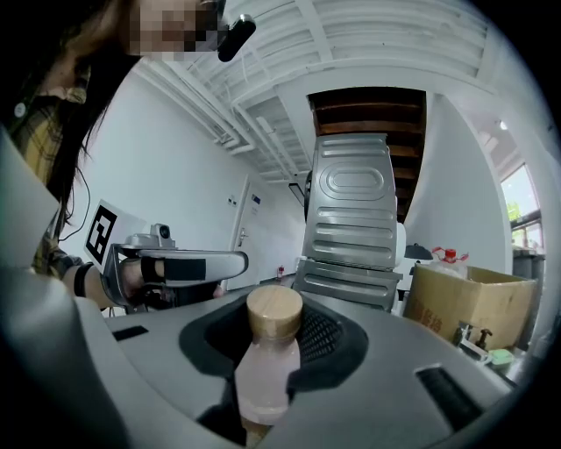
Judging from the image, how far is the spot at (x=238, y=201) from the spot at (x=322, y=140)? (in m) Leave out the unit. 1.68
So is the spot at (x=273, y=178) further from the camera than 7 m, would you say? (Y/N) N
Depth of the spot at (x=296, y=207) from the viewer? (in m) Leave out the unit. 4.20
